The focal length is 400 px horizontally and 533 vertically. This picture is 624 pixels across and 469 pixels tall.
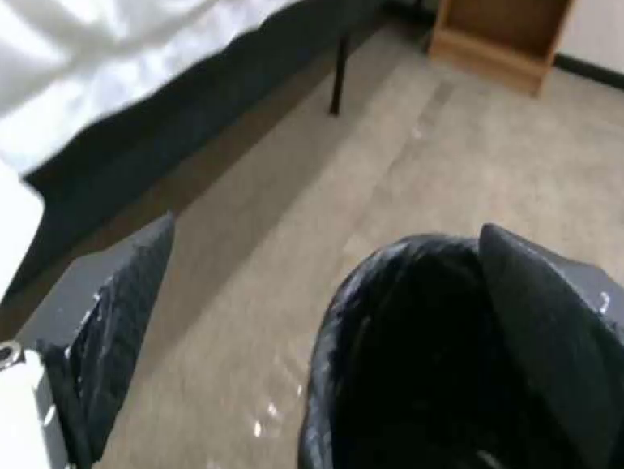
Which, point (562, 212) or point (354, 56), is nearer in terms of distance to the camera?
point (562, 212)

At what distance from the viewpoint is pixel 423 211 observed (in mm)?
860

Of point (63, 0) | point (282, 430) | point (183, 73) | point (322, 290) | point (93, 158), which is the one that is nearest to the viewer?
point (63, 0)

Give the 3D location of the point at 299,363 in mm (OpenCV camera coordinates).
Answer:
(-19, 141, 578)

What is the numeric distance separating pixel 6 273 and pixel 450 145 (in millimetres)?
1067

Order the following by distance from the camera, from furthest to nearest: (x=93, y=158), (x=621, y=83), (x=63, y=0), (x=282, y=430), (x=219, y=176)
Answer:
(x=621, y=83) > (x=219, y=176) > (x=282, y=430) > (x=93, y=158) > (x=63, y=0)

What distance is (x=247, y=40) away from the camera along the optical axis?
0.504 metres

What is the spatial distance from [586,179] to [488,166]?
0.940 ft

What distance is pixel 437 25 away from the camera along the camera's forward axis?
1483 mm

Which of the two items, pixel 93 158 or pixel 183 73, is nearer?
pixel 93 158

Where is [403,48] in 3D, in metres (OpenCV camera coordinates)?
(0.343, -0.525, 1.504)

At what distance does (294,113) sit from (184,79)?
2.133 feet

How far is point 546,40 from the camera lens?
1.523 metres

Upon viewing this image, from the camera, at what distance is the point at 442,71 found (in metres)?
1.422

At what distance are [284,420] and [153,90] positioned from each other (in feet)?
1.136

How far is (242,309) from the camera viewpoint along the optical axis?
24.51 inches

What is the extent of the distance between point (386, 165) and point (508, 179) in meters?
0.320

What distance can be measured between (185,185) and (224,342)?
0.314 metres

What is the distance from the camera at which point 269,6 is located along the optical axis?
1.561ft

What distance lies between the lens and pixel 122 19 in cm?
28.7

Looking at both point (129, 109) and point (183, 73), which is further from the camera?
point (183, 73)

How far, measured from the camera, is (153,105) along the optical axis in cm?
38.4

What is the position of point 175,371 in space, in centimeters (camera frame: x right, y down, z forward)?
(-19.0, 14.2, 54.2)
